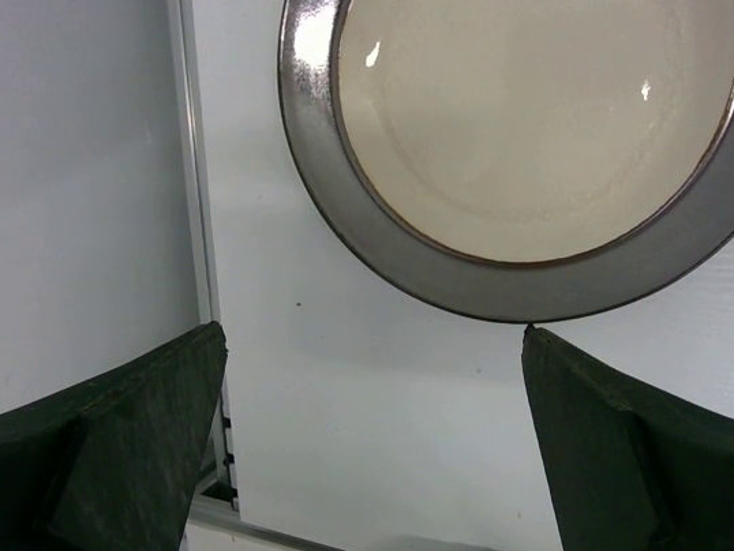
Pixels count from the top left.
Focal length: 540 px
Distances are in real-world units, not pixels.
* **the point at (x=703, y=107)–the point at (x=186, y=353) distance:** 0.223 m.
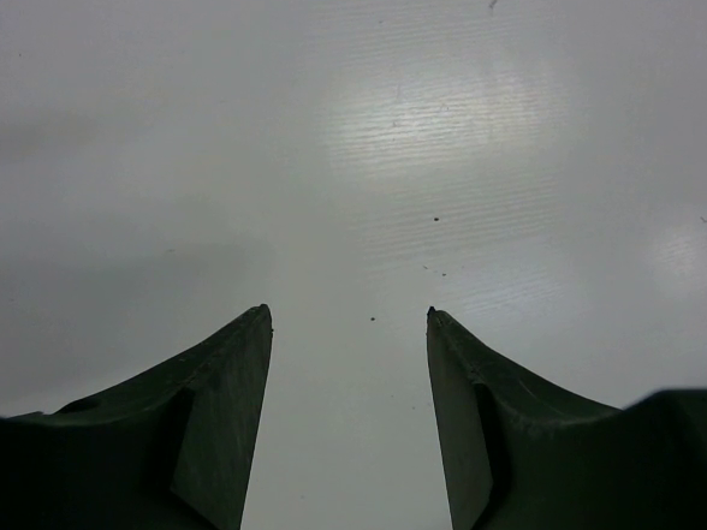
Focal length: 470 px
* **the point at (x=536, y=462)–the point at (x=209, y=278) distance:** 0.267 m.
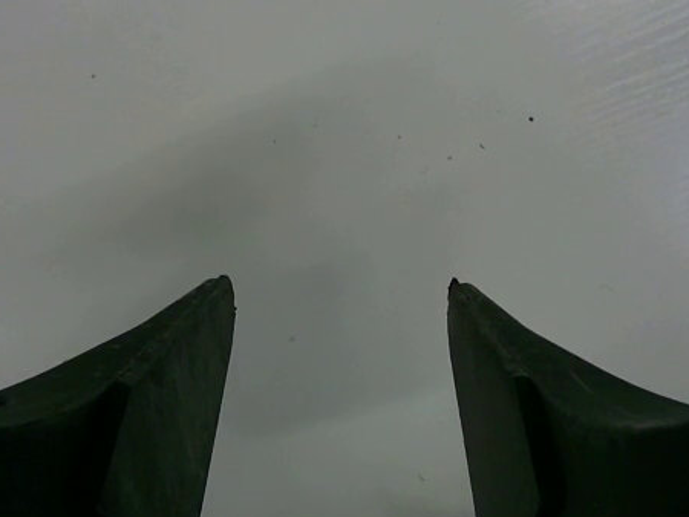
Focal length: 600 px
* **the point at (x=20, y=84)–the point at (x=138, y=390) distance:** 0.208 m.
